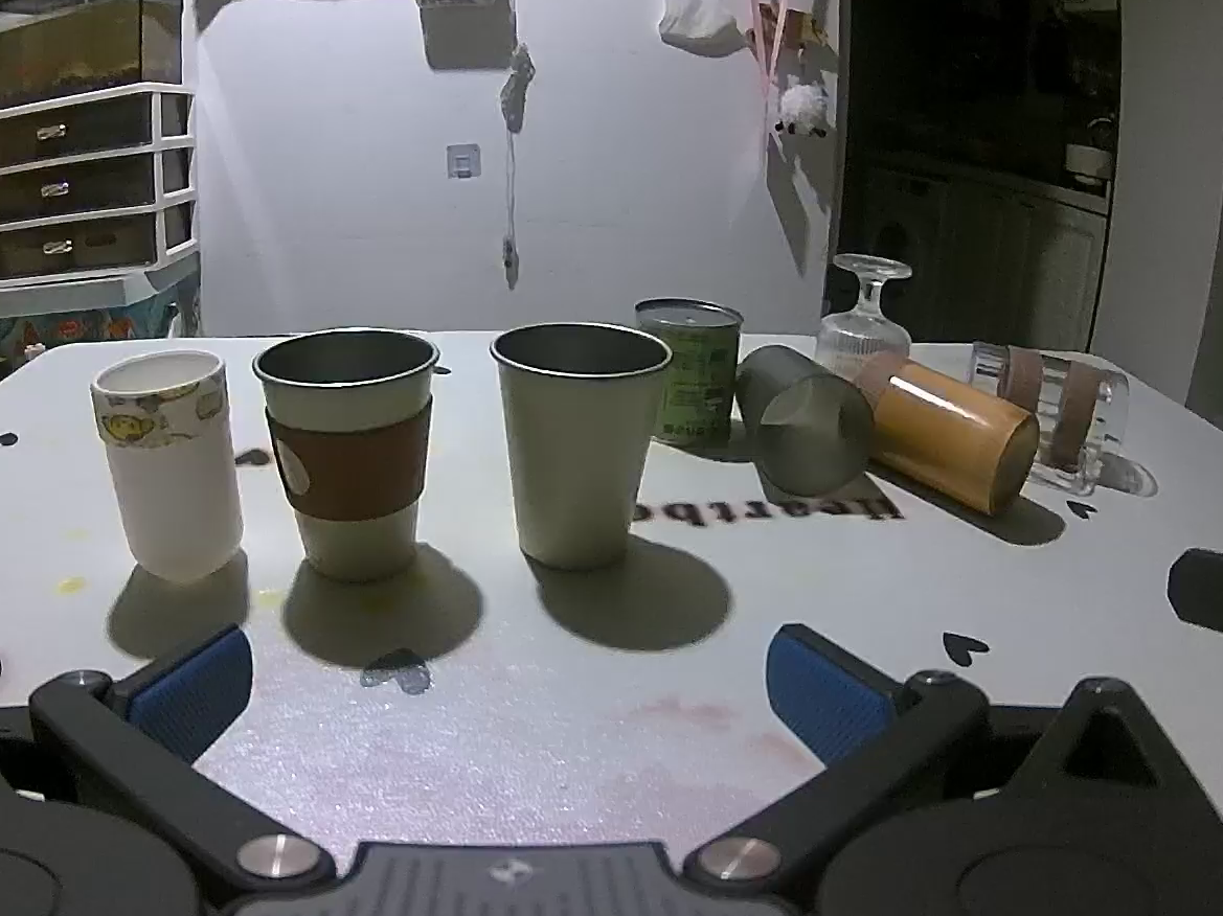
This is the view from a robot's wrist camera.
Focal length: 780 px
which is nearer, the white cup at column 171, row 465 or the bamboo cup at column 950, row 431 white cup
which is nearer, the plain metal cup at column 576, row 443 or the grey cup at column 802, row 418 plain metal cup
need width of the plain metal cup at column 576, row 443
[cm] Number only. 6.8
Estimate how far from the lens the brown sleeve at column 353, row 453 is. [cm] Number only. 33.2
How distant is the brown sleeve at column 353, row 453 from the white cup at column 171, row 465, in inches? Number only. 3.3
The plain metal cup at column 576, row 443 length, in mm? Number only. 124
